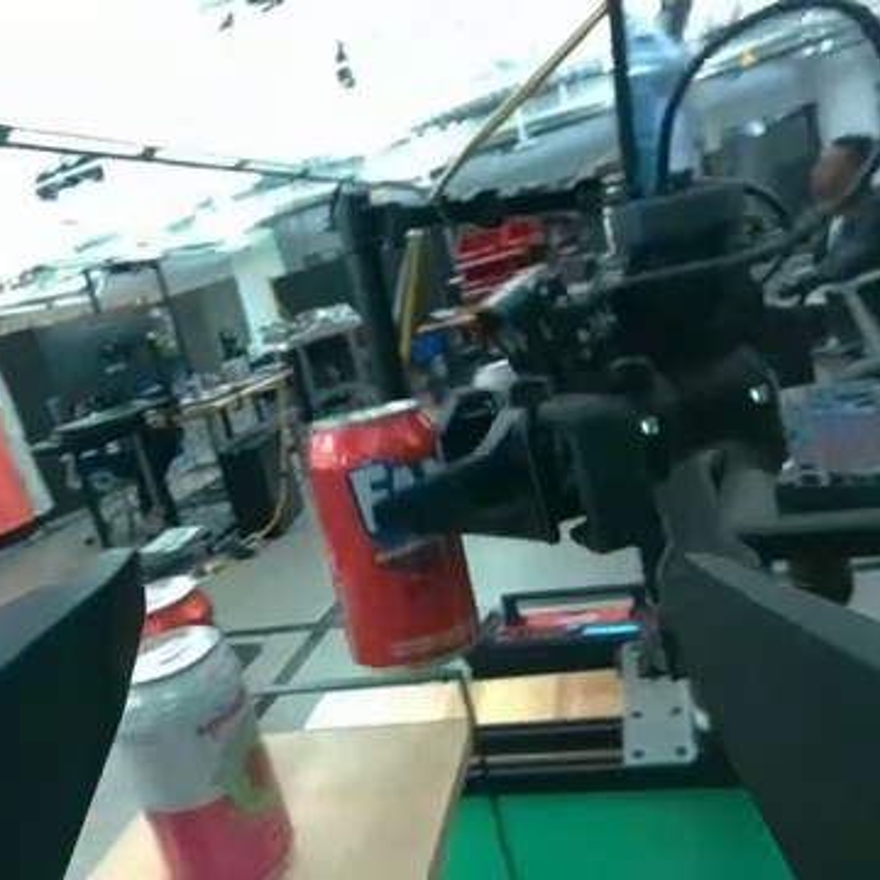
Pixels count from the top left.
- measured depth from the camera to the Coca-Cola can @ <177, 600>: 0.460 m
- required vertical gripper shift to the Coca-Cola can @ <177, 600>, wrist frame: 0.185 m down
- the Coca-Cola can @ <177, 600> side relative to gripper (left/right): left
